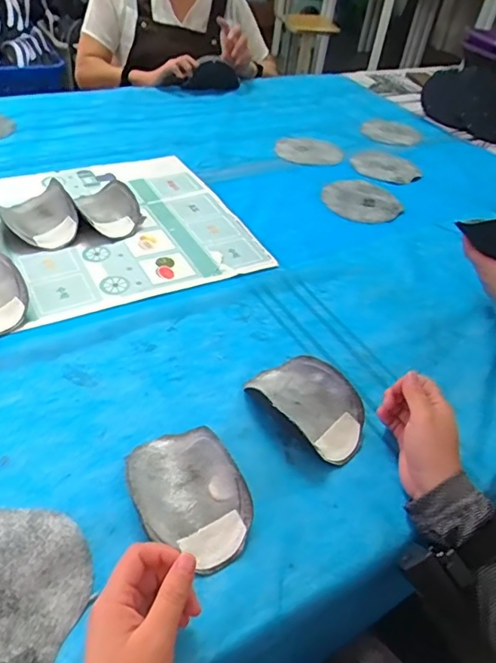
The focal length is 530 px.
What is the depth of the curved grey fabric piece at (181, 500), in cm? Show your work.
Edge pixels: (164, 436), (220, 569)
Actual span: about 13.3 cm
Span in pixels = sqrt((220 - 164)^2 + (569 - 436)^2) = 144 px
Depth = focal length * actual span / span in pixels = 530 * 13.3 / 144 = 49.0 cm
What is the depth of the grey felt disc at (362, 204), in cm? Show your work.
Edge pixels: (323, 188), (401, 214)
Actual span: about 15.9 cm
Span in pixels = sqrt((401 - 323)^2 + (214 - 188)^2) = 82 px
Depth = focal length * actual span / span in pixels = 530 * 15.9 / 82 = 102.8 cm
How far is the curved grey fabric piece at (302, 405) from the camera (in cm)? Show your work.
Edge pixels: (261, 372), (354, 455)
Actual span: about 13.8 cm
Span in pixels = sqrt((354 - 261)^2 + (455 - 372)^2) = 125 px
Depth = focal length * actual span / span in pixels = 530 * 13.8 / 125 = 58.5 cm
